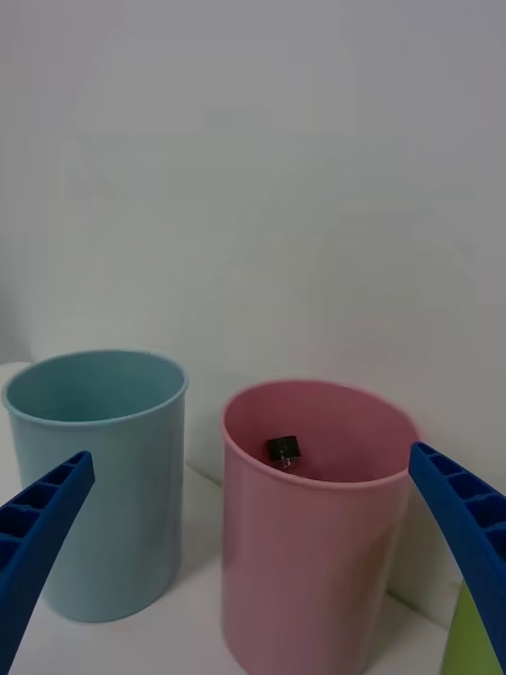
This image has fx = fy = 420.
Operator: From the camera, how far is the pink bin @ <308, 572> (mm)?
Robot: 299mm
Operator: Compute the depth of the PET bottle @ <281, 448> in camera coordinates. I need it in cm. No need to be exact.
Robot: 42cm
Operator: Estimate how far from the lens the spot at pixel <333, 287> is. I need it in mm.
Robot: 410mm
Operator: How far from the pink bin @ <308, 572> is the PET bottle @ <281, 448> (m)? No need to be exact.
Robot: 0.14m
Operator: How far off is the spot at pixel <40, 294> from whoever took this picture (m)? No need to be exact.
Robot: 0.83m
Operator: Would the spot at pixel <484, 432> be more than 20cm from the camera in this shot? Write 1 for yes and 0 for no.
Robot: 1
